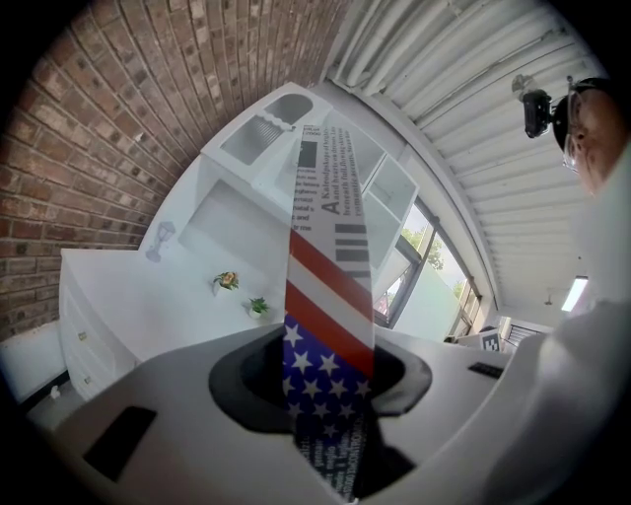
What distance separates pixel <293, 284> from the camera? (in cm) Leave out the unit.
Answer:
7.6
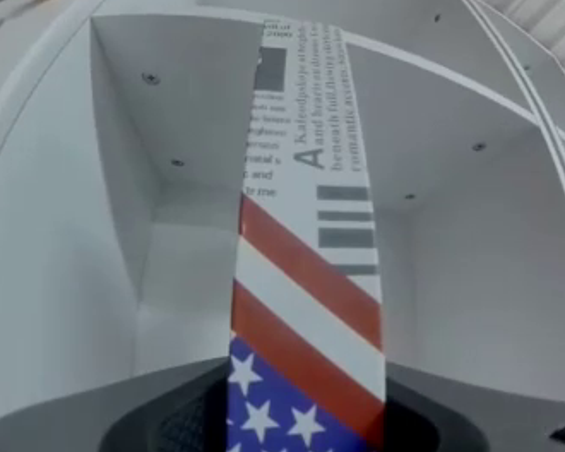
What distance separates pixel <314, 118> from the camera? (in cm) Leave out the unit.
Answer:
10.0
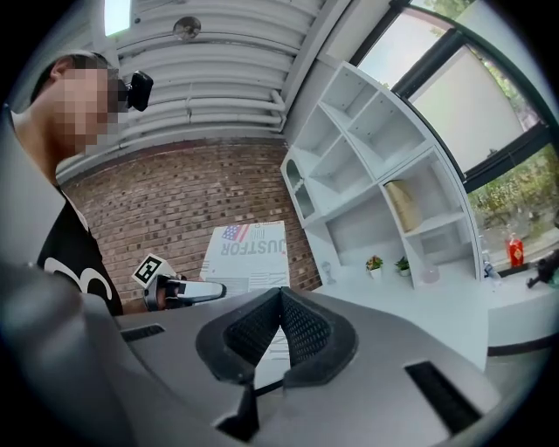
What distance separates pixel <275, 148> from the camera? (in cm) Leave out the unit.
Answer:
150.8
